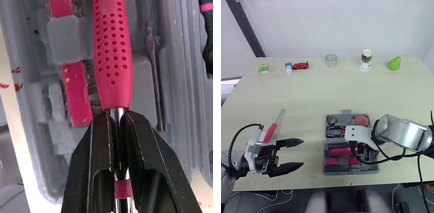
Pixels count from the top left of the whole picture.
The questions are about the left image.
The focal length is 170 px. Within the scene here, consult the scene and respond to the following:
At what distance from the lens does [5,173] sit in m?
0.262

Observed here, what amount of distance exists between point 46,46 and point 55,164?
0.307 feet

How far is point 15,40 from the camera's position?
0.121 metres

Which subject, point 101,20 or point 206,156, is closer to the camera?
point 101,20

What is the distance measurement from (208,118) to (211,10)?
69mm

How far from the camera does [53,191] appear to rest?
0.140 meters

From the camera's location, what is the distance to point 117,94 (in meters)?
0.092

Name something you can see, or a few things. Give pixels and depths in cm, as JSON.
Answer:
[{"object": "pink perforated handle", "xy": [113, 49], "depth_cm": 9.7}]

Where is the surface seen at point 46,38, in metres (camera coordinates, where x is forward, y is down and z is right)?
(0.126, -0.050, -0.045)

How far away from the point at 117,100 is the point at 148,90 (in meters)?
0.039

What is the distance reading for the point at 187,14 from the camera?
0.110 metres

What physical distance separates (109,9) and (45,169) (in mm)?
125

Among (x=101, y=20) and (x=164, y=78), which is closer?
(x=101, y=20)

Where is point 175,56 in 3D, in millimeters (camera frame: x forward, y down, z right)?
(116, -33, 46)

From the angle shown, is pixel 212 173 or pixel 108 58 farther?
pixel 212 173

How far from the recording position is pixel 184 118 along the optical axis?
0.408ft

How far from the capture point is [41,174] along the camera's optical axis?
13.7 centimetres

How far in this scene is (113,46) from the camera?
9.7 centimetres
